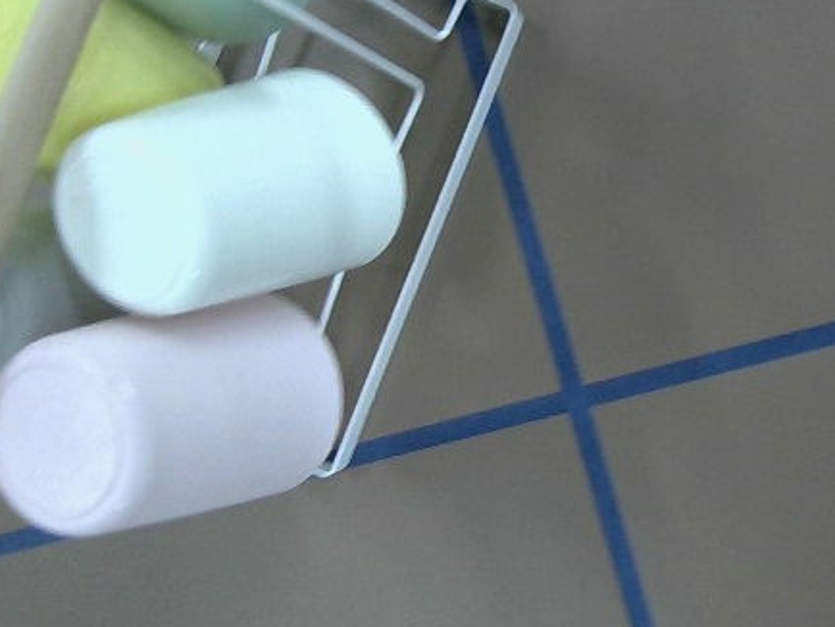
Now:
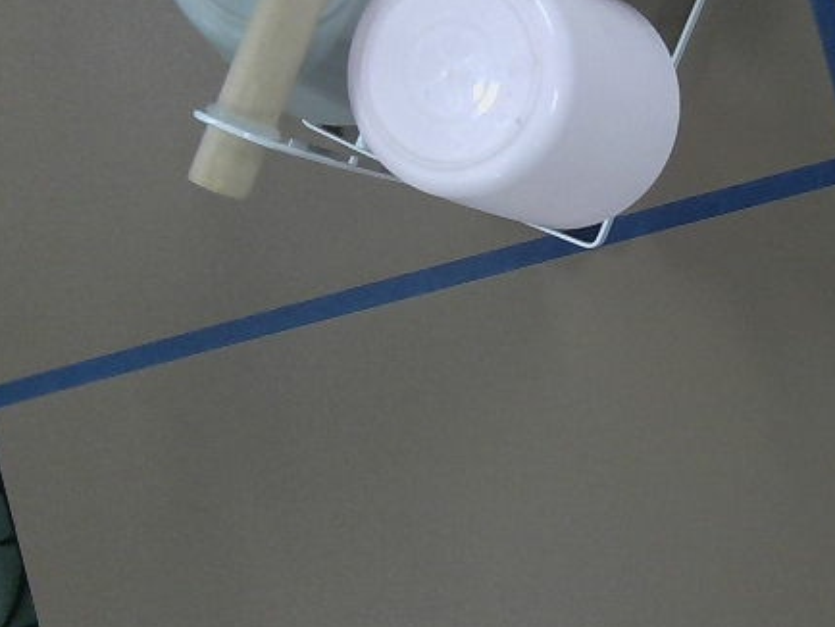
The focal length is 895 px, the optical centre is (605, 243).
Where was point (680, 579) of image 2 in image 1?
out of view
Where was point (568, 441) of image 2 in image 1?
out of view
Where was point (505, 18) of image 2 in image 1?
[95, 399]
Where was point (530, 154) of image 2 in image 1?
[116, 512]
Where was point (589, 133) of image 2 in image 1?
[183, 480]
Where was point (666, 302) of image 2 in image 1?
[401, 524]
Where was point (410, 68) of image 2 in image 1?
[27, 434]
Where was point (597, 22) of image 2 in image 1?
[204, 376]
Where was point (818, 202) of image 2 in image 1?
[532, 435]
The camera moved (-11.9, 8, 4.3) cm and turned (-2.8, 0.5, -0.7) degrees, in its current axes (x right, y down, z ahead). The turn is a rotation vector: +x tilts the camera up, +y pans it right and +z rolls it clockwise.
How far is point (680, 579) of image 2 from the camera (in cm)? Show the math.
Match in image 1: out of view, so can't triangulate
Depth ≈ 35.6 cm
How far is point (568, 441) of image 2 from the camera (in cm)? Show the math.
Match in image 1: out of view, so can't triangulate
Depth ≈ 36.2 cm
